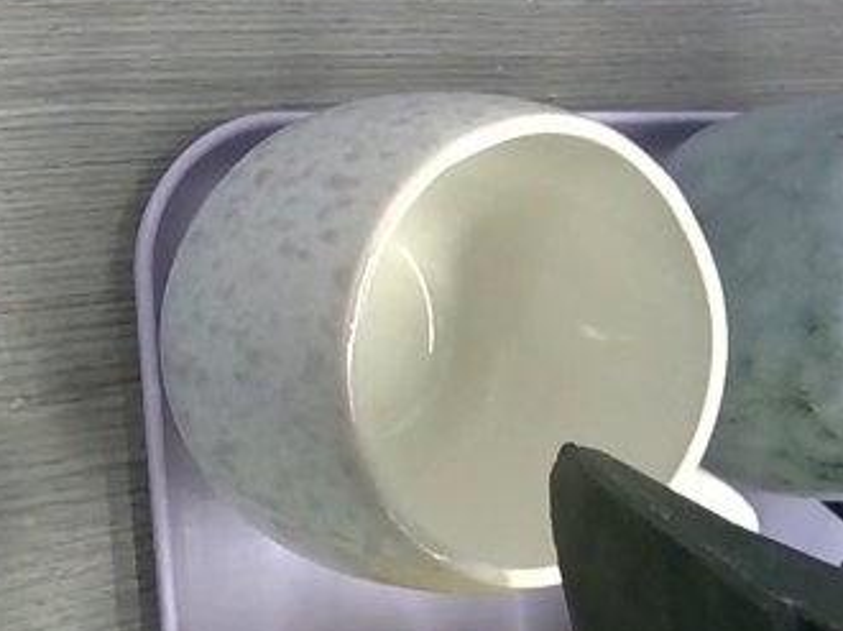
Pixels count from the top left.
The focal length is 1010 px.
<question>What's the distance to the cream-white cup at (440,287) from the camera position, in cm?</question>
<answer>23.6 cm</answer>
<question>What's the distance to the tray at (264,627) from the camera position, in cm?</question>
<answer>23.9 cm</answer>
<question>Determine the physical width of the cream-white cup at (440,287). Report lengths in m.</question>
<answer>0.101 m</answer>
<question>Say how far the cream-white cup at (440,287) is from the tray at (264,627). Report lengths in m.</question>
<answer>0.091 m</answer>
